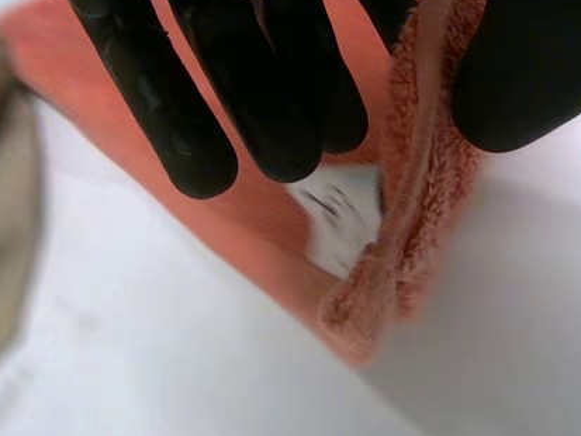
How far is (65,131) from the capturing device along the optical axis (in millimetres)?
318

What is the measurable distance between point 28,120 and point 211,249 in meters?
0.17

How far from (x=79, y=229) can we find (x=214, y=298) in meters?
0.09

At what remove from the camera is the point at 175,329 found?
234 millimetres

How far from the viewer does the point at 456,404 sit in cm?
17.8

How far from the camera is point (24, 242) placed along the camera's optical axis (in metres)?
0.29

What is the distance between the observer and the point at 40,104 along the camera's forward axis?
0.34 metres

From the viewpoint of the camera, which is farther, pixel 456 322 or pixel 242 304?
pixel 242 304

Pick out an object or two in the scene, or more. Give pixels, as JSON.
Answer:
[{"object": "white label", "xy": [342, 218]}]

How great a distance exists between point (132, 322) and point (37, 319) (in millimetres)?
53

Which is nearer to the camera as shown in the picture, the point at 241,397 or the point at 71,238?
the point at 241,397

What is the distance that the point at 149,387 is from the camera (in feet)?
0.75

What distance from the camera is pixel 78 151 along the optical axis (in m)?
0.31

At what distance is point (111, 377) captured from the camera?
0.24m

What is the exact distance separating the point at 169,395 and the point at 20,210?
13.3cm

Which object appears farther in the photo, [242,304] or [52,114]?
[52,114]

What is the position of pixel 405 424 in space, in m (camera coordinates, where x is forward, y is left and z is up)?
(0.182, -0.038, -0.068)

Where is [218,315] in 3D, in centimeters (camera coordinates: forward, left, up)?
(22.7, 2.8, -3.9)
